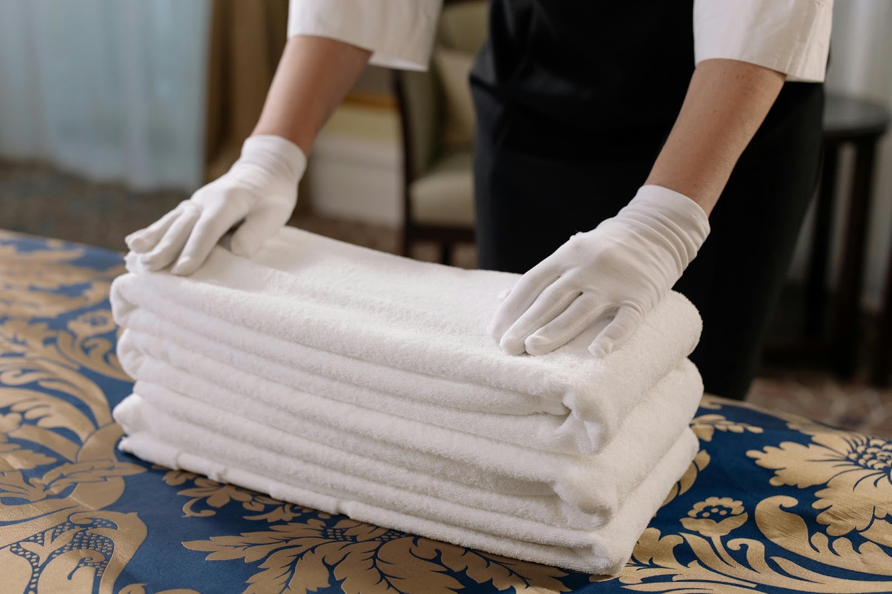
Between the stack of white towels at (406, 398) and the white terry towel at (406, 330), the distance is 5.4 centimetres.
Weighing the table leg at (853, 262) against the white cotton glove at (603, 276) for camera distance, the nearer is the white cotton glove.
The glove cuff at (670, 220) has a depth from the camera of 107.2 centimetres.
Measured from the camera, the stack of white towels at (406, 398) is 98.0 centimetres away.
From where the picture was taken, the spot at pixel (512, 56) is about 147.5 centimetres away.
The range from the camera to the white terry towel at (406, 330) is 99.3 centimetres.
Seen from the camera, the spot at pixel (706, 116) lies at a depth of 108.7 centimetres.
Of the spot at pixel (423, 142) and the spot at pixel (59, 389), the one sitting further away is the spot at pixel (423, 142).
